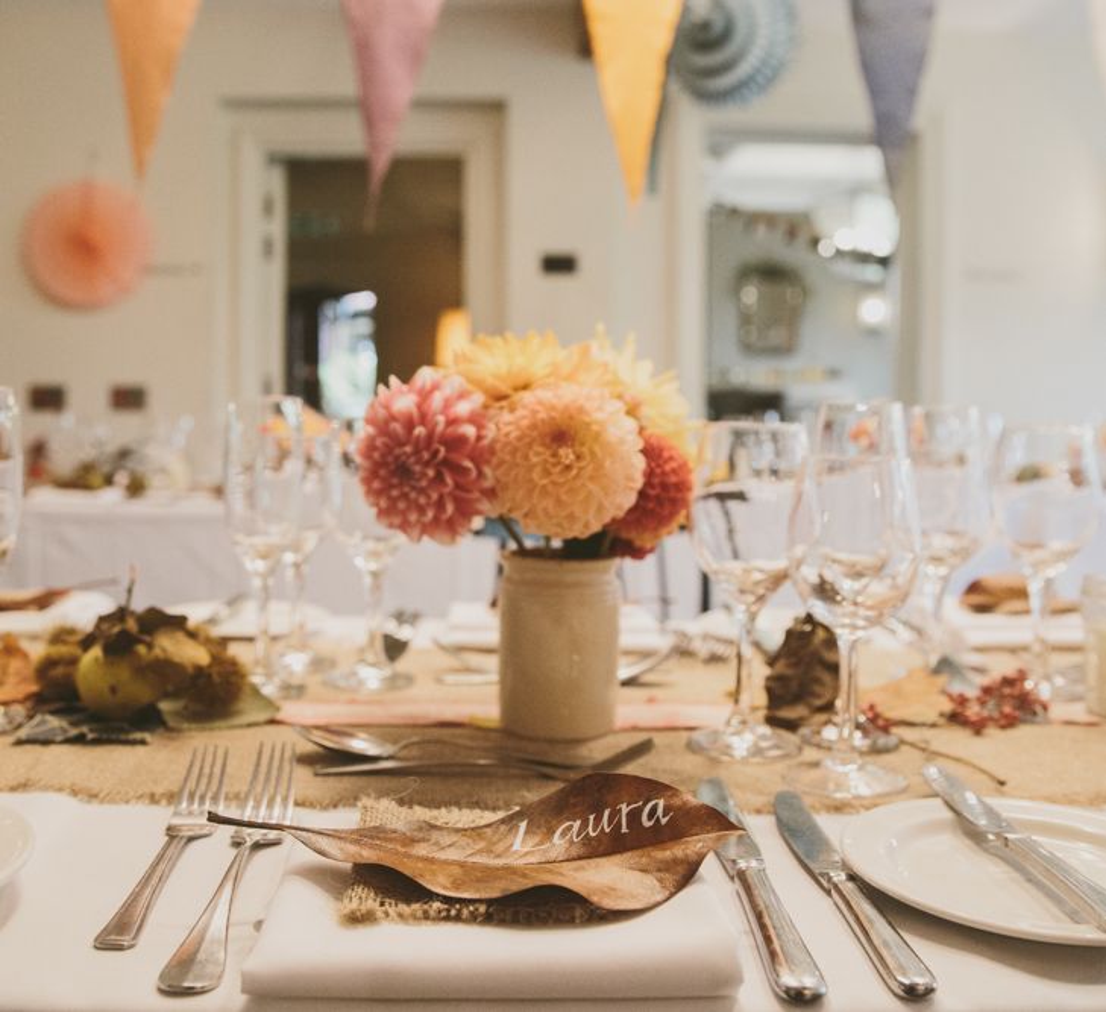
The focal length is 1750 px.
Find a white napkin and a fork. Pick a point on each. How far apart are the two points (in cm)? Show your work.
White napkin: pixel (492, 952), depth ≈ 65.4 cm
Fork: pixel (216, 915), depth ≈ 69.7 cm
Difference in the image plane ≈ 11.2 cm
Depth difference = 69.7 − 65.4 = 4.3 cm
Distance = √(difference in the image plane² + depth difference²) = √(11.2² + 4.3²) = 12.0 cm
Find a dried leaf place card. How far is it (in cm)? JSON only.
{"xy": [548, 842], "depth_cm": 73.8}
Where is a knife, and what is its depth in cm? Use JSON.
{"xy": [763, 906], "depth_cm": 71.1}
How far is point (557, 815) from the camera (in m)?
0.758
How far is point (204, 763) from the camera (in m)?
0.900
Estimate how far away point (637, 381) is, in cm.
101.7
